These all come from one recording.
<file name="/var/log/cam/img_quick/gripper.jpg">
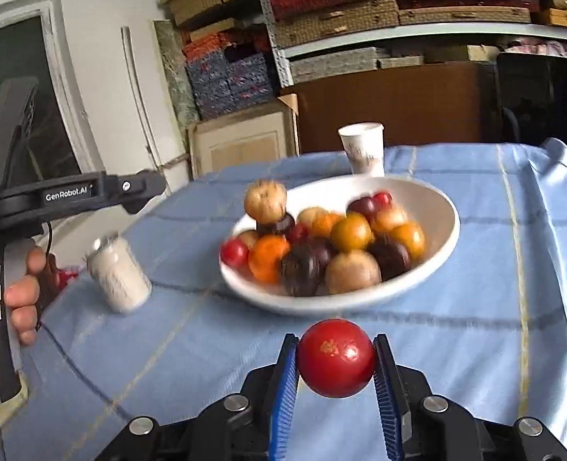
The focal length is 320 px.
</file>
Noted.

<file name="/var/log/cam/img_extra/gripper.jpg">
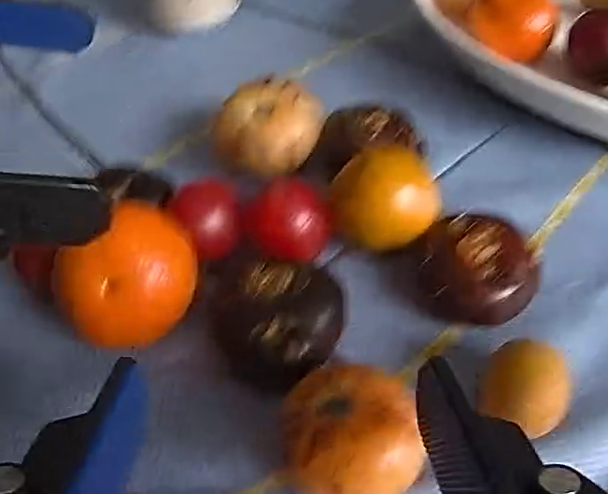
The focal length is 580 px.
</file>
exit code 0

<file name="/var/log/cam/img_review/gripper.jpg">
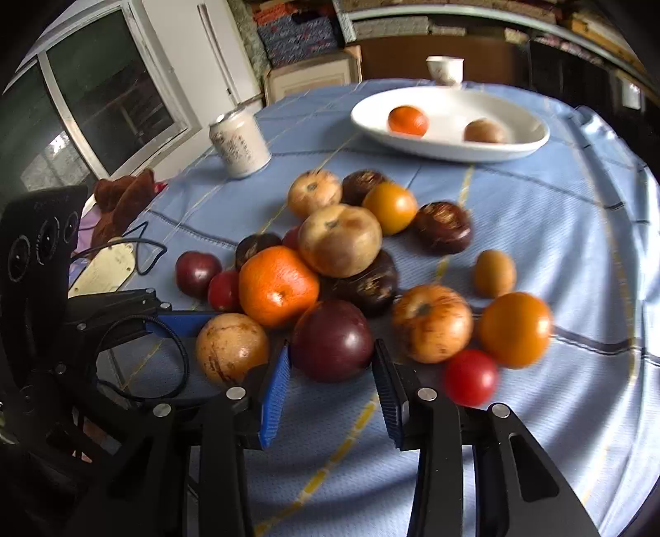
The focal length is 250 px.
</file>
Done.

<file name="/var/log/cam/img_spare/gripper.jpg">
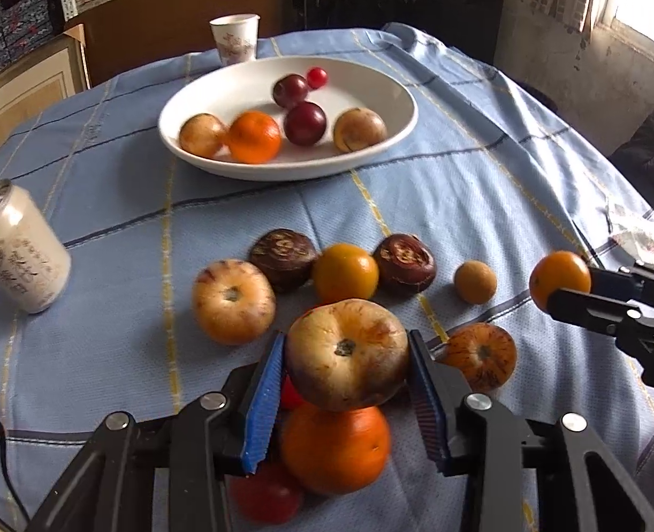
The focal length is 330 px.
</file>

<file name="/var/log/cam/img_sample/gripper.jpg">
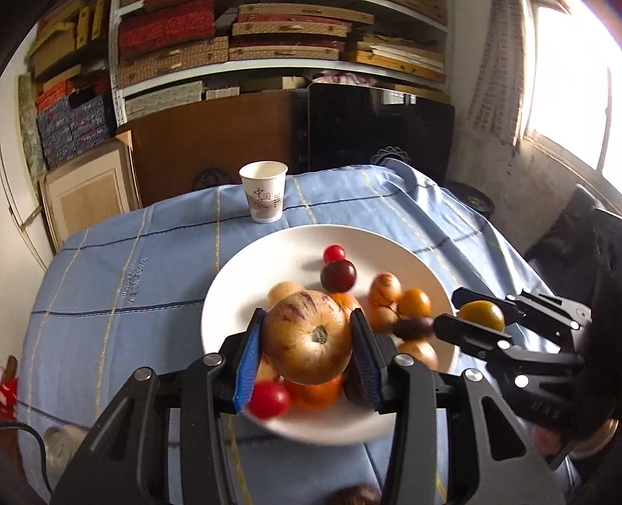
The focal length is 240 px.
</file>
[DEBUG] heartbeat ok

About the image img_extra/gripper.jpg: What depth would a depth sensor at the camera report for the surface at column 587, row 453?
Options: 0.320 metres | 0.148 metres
0.148 metres
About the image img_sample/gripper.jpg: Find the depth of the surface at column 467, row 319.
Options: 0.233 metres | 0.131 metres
0.131 metres
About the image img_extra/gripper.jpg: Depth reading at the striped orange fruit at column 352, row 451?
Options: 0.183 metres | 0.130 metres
0.130 metres
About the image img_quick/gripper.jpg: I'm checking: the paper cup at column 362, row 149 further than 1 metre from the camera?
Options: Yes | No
No
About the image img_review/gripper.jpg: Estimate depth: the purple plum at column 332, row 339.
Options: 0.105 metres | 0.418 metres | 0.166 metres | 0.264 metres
0.105 metres
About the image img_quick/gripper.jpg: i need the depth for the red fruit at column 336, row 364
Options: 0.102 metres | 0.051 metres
0.102 metres
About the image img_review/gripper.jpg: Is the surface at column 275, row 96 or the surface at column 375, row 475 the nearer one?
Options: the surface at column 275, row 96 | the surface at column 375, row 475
the surface at column 375, row 475
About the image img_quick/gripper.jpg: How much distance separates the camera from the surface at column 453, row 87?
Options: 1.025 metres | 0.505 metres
1.025 metres
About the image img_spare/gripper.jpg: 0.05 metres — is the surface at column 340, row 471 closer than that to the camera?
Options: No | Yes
No
